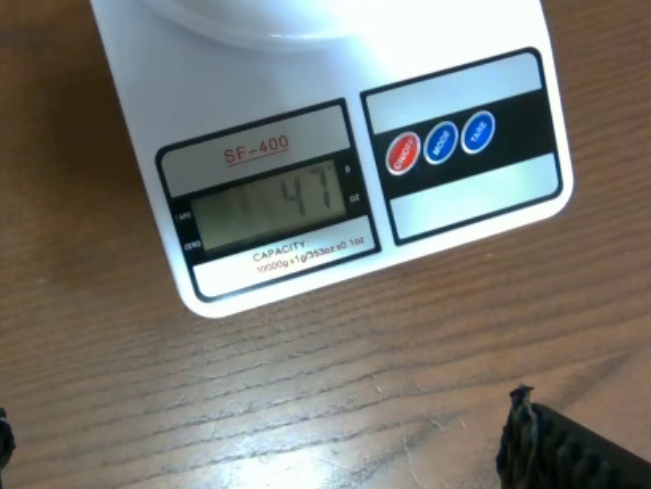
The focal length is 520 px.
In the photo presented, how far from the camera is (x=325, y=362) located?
0.199 metres

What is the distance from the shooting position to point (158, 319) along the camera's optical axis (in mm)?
185

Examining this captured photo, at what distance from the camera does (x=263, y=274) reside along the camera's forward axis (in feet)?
0.584

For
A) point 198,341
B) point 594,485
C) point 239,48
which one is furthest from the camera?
point 198,341

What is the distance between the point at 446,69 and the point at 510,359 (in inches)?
4.50

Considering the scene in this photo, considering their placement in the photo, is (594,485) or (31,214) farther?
(31,214)

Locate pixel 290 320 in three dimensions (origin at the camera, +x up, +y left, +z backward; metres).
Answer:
(-0.029, 0.014, -0.196)

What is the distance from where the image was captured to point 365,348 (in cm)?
20.2

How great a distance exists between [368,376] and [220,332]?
60 millimetres

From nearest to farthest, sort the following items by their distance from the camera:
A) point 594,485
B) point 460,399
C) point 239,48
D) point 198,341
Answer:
point 594,485
point 239,48
point 198,341
point 460,399

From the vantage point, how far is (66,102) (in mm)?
178

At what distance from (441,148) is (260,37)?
2.88 inches

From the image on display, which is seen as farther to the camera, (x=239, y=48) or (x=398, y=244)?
(x=398, y=244)

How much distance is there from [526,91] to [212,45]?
0.364 ft

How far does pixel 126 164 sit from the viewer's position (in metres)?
0.182

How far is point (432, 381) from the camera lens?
208 mm

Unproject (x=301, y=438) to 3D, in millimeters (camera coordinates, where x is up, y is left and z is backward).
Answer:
(-74, 10, -197)

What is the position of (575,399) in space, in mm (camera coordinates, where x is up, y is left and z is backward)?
(-62, -100, -221)

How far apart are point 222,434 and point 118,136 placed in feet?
0.385

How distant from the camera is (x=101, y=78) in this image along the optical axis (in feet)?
0.591

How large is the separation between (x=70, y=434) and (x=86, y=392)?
1.6cm

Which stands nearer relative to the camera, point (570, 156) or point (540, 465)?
point (540, 465)

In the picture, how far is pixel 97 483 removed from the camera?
0.180 metres
